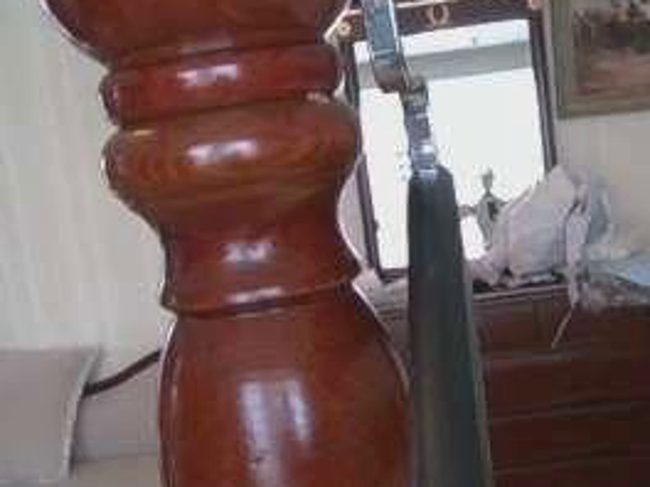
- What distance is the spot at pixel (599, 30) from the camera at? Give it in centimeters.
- It's about 340.9 cm away.
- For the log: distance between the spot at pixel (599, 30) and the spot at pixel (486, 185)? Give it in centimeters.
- My estimate is 65.4 cm.
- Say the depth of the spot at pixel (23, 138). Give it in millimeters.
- About 3621 mm.
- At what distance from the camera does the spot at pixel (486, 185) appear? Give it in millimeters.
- Roughly 3438 mm from the viewpoint.
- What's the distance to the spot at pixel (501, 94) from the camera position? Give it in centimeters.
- About 341.9 cm.
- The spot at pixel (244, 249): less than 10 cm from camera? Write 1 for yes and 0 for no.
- 0
